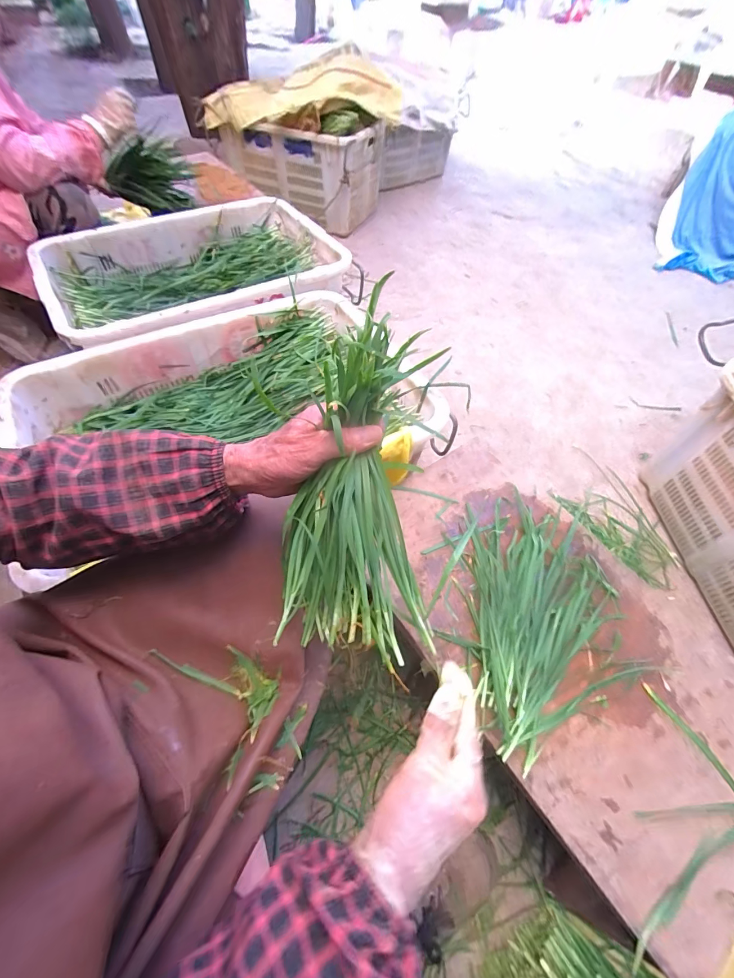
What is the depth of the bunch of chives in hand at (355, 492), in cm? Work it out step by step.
Endpoints: (386, 275), (373, 647)
Real size ≈ 31.5 cm
Size in the image = √((386 - 373)² + (647 - 275)²) = 372 px
Focal length ≈ 370 px
Distance from the camera = focal length · real size / size in the image = 370 · 31.5 / 372 = 31.3 cm
